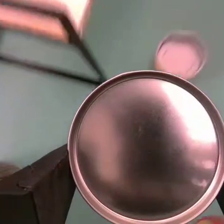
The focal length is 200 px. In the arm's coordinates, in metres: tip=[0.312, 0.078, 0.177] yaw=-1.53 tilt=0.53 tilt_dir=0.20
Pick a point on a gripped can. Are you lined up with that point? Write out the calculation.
Gripped can: pixel (148, 146)
Going straight down, the gripper lands at: (142, 148)
Error right in the image ≈ 0.003 m
Error up in the image ≈ 0.001 m
Image right, in the arm's axes = (cos(yaw), sin(yaw)) = (cos(-1.53), sin(-1.53)) = (0.041, -0.999)
Image up, in the arm's axes = (-sin(yaw), cos(yaw)) = (0.999, 0.041)
Move = error right * image right + error up * image up = 0.003 * (0.041, -0.999) + 0.001 * (0.999, 0.041) = (0.001, -0.003) m
Goal = tip + move = (0.312, 0.078) + (0.001, -0.003) = (0.313, 0.075) m
Distance to move = sqrt(0.001^2 + (-0.003)^2) = 0.003 m
Lined up (within 0.02 m)? 0.003 < 0.02, so yes
